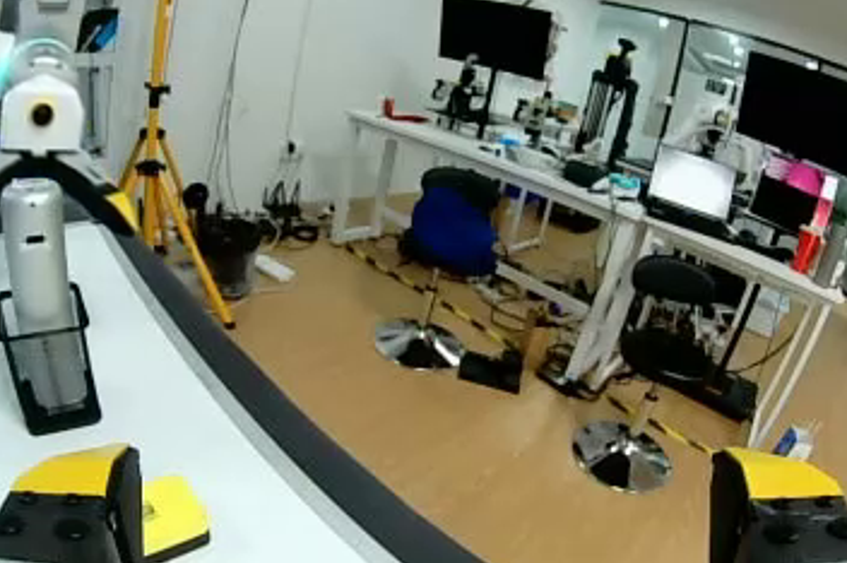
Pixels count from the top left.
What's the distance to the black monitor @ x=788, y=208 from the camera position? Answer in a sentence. In camera coordinates, the black monitor @ x=788, y=208 has a depth of 60.8 inches.
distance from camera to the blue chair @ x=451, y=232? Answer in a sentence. Looking through the camera, the blue chair @ x=451, y=232 is about 69.6 inches away.
